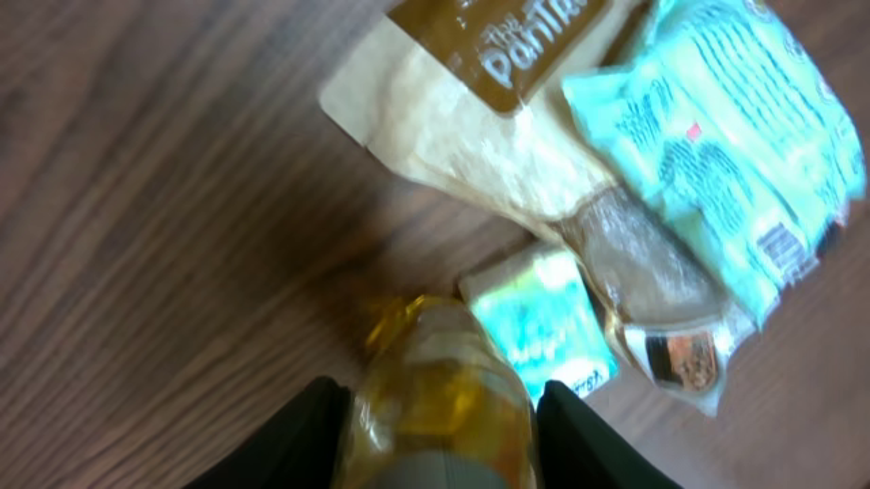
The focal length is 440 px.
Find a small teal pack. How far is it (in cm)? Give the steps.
Location: (526, 298)
Endpoints: (500, 348), (591, 305)
Size in pixels = sqrt((591 - 500)^2 + (348 - 305)^2) = 101 px
Real size: about 4.3 cm
Distance from the camera = focal length * real size / size in pixels = 440 * 4.3 / 101 = 18.7 cm
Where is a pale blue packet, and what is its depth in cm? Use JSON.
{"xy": [717, 122], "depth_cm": 16.0}
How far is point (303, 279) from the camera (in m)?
0.194
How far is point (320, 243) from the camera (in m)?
0.192
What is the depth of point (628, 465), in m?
0.061
